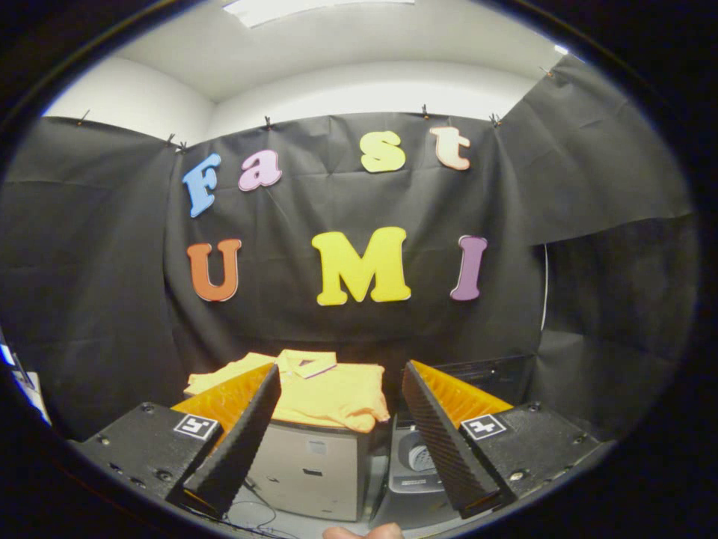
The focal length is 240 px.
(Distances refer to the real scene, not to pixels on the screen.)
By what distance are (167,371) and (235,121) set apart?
1804 mm

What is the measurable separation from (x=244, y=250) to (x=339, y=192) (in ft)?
1.752

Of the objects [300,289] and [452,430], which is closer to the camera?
[452,430]

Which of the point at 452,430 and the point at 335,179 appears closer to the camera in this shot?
the point at 452,430

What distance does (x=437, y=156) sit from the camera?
3.177ft

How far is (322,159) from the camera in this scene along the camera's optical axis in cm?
102.7

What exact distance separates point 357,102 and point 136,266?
1.557 metres

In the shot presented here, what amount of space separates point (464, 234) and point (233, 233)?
1059 millimetres

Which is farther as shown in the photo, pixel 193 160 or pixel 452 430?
pixel 193 160

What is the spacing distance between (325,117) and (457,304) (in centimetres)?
122.0

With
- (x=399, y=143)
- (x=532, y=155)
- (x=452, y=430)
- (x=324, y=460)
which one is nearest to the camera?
(x=452, y=430)

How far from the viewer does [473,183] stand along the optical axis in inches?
37.71

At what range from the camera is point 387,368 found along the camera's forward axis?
39.70 inches

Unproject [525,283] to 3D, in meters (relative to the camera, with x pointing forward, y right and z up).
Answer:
(0.890, 0.726, -0.060)

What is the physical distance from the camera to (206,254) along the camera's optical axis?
3.553 ft

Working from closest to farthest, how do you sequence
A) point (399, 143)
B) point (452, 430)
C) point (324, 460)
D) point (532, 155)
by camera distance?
1. point (452, 430)
2. point (324, 460)
3. point (532, 155)
4. point (399, 143)

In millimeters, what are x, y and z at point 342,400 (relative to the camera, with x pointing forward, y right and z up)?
(407, -29, -286)

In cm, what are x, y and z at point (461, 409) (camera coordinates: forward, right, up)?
(8.3, 4.6, -6.9)

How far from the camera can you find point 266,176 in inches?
41.45

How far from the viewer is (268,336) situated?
104.6cm

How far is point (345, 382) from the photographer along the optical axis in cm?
46.3

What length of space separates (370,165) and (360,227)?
0.339 m

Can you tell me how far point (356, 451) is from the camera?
1.154ft
